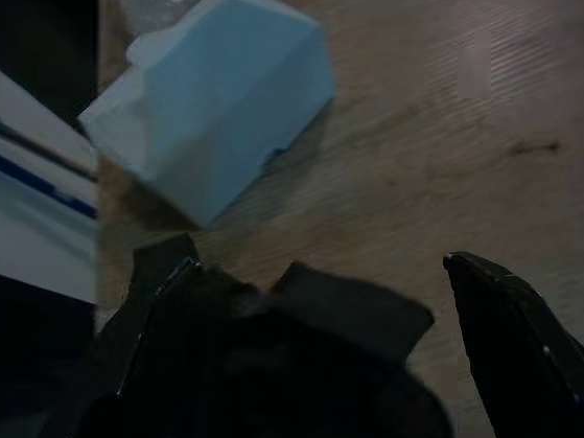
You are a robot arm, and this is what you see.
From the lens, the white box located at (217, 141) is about 0.19 metres away.
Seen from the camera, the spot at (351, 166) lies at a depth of 0.20 metres.
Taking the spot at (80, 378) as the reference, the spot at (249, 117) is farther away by 0.13 metres.
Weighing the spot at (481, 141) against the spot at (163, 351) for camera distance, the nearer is the spot at (163, 351).
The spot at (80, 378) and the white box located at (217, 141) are 0.14 metres apart.
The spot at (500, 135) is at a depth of 0.18 metres.
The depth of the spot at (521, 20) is 0.20 metres.
